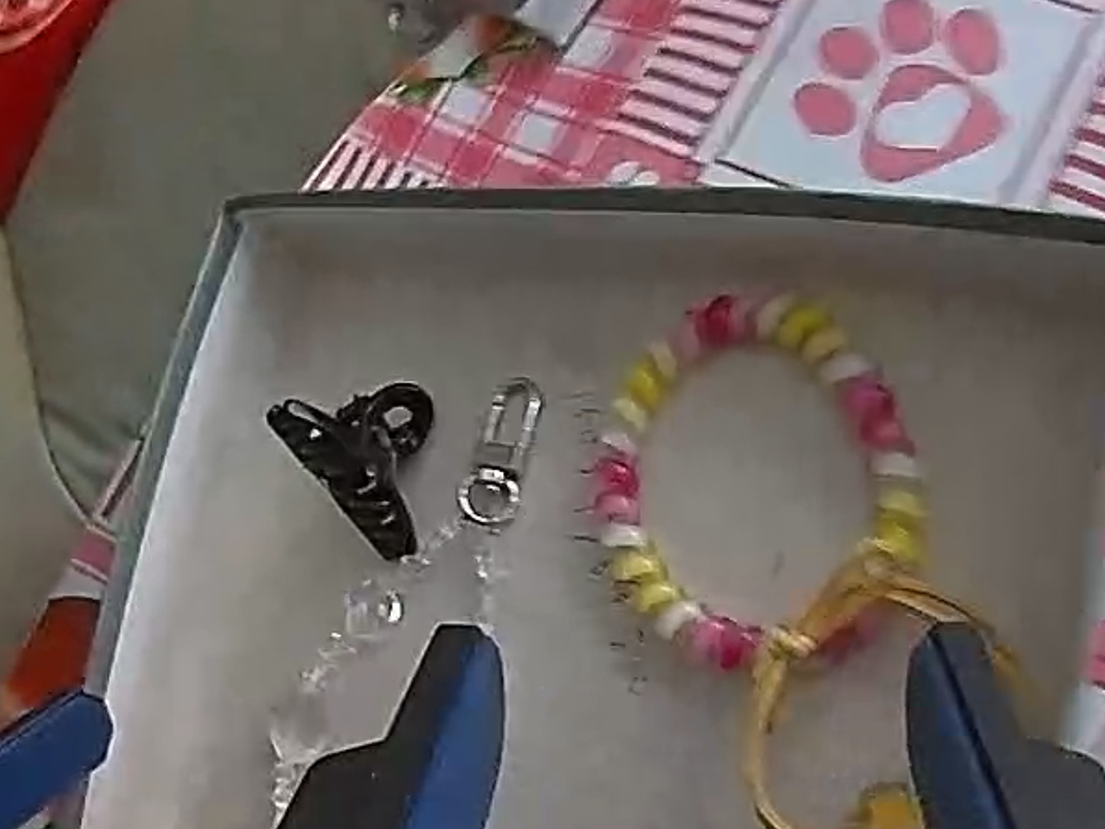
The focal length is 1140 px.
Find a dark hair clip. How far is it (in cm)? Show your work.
Pixel: (354, 448)
Endpoints: (328, 490), (432, 401)
Size in the image = sqrt((432 - 328)^2 + (490 - 401)^2) = 137 px
True size ≈ 3.0 cm
Depth = focal length * true size / size in the image = 1140 * 3.0 / 137 = 25.0 cm
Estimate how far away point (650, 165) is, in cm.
25.7
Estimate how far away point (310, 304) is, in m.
0.277
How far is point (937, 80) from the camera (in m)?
0.231
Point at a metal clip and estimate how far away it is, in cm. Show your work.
Pixel: (508, 432)
Endpoints: (483, 527), (518, 379)
Size in the image = sqrt((518 - 483)^2 + (527 - 379)^2) = 152 px
True size ≈ 3.3 cm
Depth = focal length * true size / size in the image = 1140 * 3.3 / 152 = 24.8 cm
